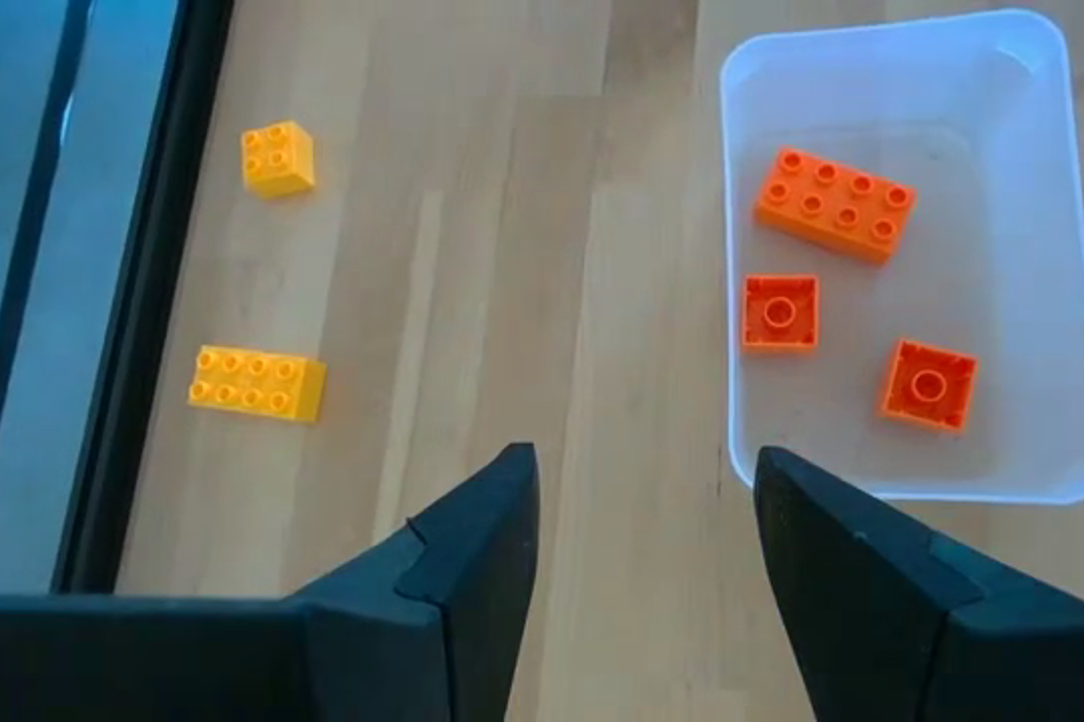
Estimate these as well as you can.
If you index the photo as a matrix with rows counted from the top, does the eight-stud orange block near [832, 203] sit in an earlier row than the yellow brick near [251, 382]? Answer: Yes.
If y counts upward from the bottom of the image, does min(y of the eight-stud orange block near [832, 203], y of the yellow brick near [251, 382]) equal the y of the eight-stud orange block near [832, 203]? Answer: No.
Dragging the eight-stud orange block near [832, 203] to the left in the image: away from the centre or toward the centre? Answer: Toward the centre.
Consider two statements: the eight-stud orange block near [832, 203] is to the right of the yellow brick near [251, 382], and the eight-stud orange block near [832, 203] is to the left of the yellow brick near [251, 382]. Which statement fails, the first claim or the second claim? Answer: The second claim.
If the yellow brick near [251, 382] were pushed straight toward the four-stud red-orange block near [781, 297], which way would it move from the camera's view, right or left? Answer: Right.
